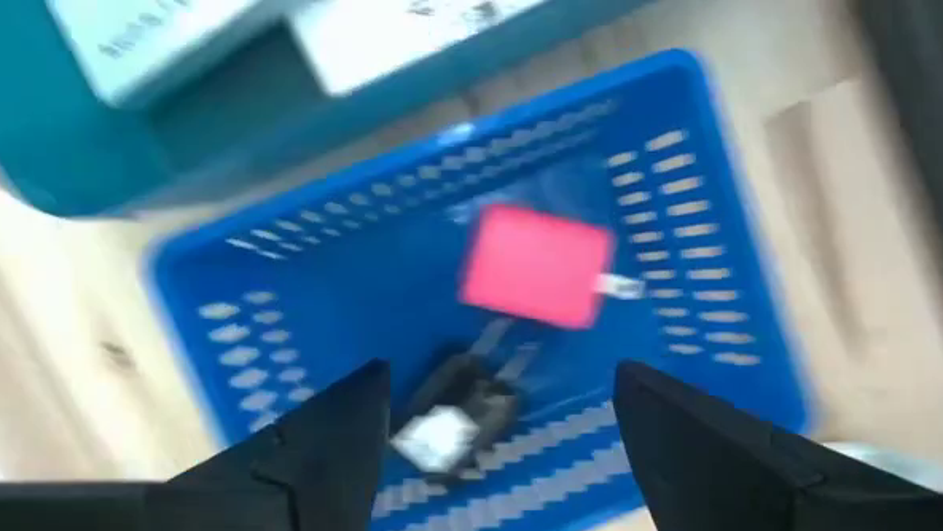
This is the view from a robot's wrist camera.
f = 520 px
What's the left-right separation from the fingertips to the pink block at x=540, y=254?
Right: 0.6 inches.
Is the pink block at x=540, y=254 still farther away than 1.2 inches along the line the tool tip is pointing?
A) Yes
B) No
A) Yes
gap between jaw tips and the blue basket at x=306, y=286?
A) 0.5 inches
B) 0.9 inches
C) 4.0 inches
D) 1.9 inches
C) 4.0 inches
